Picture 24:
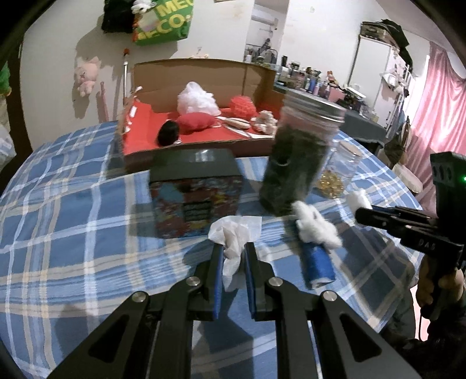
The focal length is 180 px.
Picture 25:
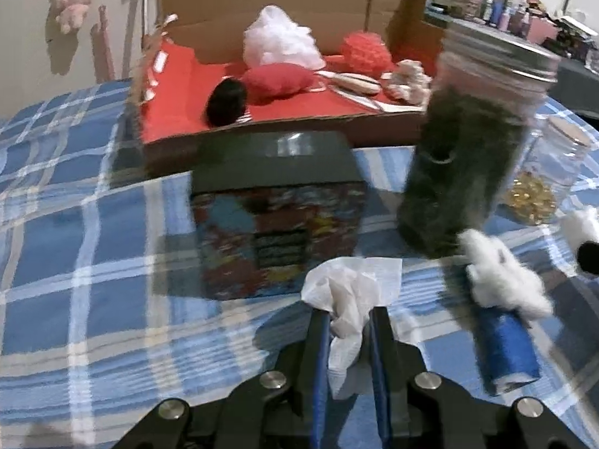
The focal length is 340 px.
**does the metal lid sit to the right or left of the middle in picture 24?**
right

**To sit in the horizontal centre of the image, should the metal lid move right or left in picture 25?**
left

